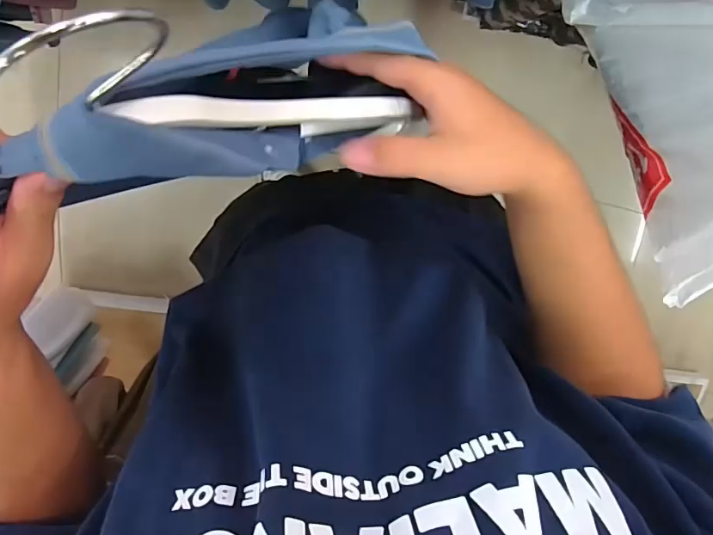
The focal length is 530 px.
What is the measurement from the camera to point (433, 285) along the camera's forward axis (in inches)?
14.10

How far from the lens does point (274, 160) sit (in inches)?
10.11

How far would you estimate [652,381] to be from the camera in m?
0.341

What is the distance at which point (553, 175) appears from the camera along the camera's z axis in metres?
0.310

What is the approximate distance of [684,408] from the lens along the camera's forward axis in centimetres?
32.4

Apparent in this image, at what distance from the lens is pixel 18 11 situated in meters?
0.793

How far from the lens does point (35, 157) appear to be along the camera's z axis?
6.39 inches

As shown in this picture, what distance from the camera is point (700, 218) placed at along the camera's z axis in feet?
1.450
